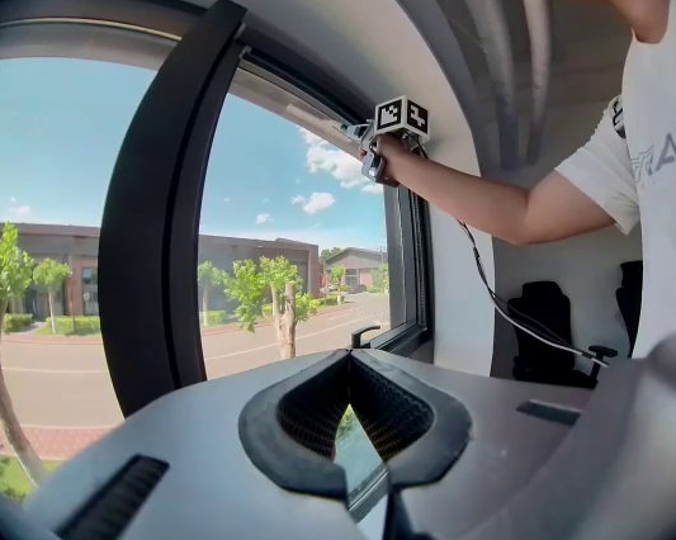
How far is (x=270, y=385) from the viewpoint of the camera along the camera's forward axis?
0.071m

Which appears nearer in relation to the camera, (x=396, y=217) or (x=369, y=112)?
(x=369, y=112)

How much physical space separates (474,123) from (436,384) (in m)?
1.418

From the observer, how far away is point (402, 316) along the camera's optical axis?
83.3 centimetres

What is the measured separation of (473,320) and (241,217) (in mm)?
878

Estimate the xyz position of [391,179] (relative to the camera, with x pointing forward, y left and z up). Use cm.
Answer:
(35.3, -10.7, 18.3)

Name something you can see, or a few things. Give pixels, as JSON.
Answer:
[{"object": "black chair", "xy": [544, 320]}]

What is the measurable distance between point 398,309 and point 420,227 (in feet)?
1.260

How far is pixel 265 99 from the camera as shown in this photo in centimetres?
36.4

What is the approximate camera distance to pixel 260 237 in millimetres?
372

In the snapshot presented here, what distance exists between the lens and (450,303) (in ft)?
2.470

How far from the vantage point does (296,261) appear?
442mm

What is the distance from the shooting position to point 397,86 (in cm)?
46.4

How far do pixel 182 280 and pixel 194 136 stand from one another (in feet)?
0.705

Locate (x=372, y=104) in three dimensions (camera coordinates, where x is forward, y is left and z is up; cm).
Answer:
(55.8, -12.3, 61.2)

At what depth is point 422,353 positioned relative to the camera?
0.816 metres

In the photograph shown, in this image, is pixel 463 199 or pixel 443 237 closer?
pixel 463 199

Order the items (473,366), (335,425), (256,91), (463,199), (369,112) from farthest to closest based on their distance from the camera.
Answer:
(473,366), (369,112), (256,91), (463,199), (335,425)
